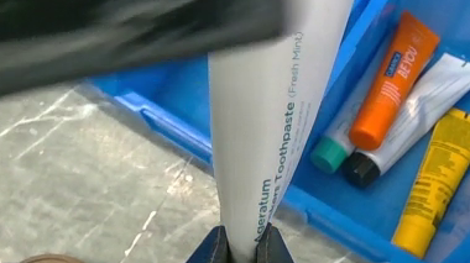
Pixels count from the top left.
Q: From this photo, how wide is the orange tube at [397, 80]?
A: 3 cm
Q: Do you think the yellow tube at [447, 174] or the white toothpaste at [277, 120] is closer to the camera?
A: The white toothpaste
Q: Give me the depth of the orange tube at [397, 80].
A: 41 cm
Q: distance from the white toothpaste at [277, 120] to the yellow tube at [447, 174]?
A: 33 cm
